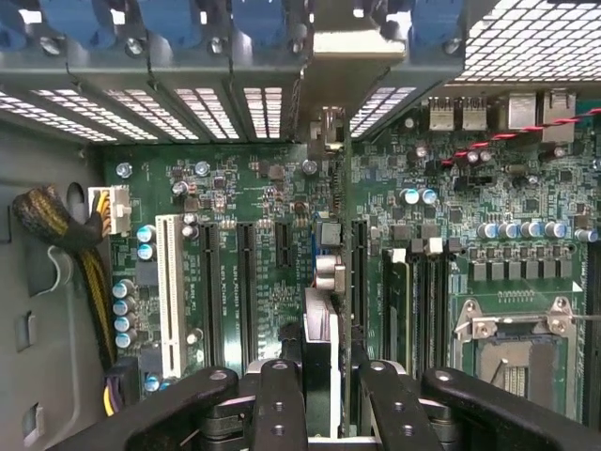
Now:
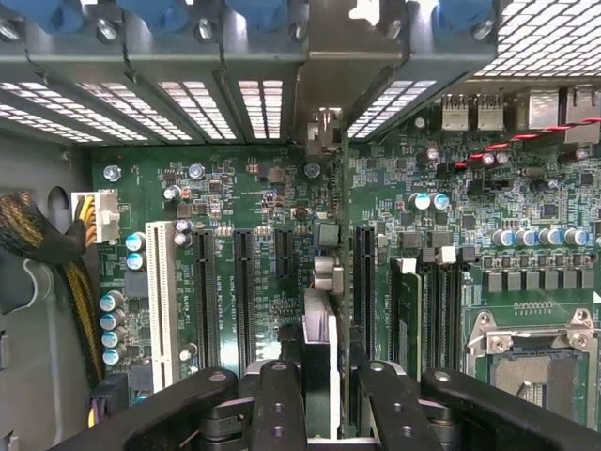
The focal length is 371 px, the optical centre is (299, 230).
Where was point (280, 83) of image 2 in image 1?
[280, 89]
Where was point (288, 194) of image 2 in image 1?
[287, 190]
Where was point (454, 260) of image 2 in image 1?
[441, 251]
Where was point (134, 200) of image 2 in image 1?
[144, 195]
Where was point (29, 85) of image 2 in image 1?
[63, 92]
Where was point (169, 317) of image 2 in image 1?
[177, 303]
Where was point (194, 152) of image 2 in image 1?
[200, 151]
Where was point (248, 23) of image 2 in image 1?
[253, 41]
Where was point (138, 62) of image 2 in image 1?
[160, 73]
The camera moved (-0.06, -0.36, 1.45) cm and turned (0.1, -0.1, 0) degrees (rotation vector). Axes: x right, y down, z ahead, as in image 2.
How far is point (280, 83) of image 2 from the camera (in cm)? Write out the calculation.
In image 1: (280, 89)
Lens distortion: small
With the camera's turn undone = (280, 89) rotated by (-0.1, 0.1, 0) degrees = (281, 90)
Shift in y = 90 − 83 = 7 px, too small to triangulate
Depth by eye ≈ 9.7 cm
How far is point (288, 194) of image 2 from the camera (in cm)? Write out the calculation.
In image 1: (287, 190)
Lens distortion: small
With the camera's turn undone = (287, 190) rotated by (-0.1, 0.1, 0) degrees = (288, 191)
Shift in y = 191 − 194 = -3 px, too small to triangulate
Depth by eye ≈ 18.9 cm
